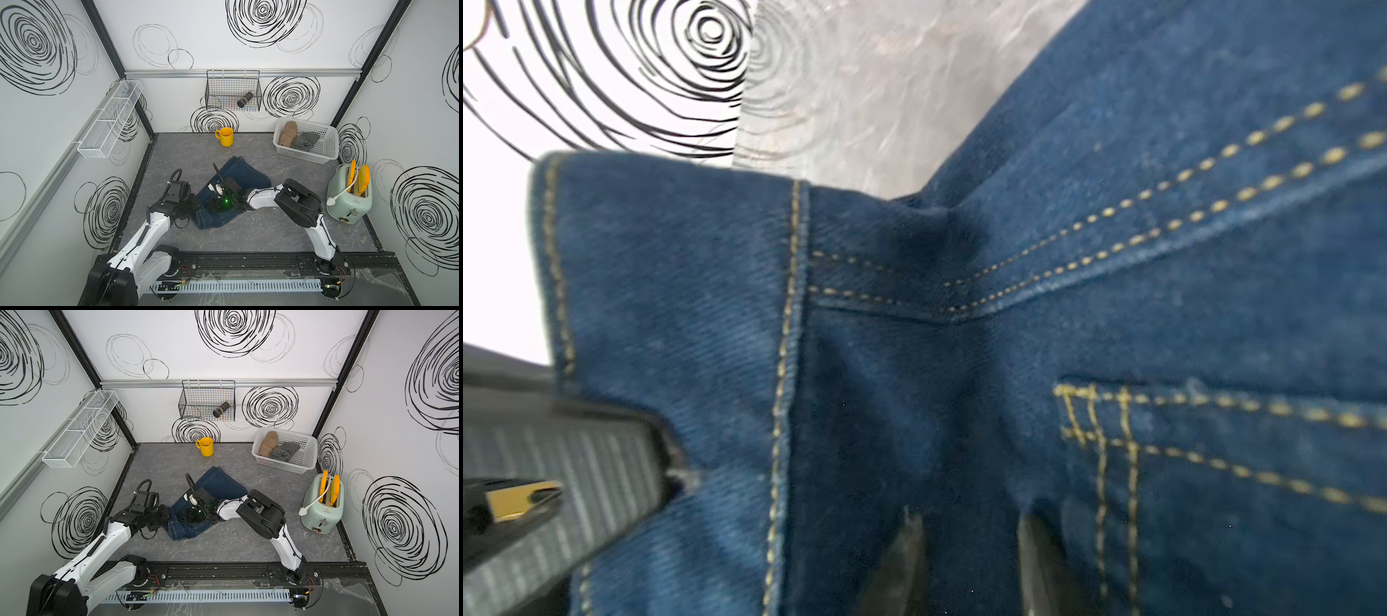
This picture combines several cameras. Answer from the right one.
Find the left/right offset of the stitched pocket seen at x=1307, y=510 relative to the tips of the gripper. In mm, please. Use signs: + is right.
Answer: +41
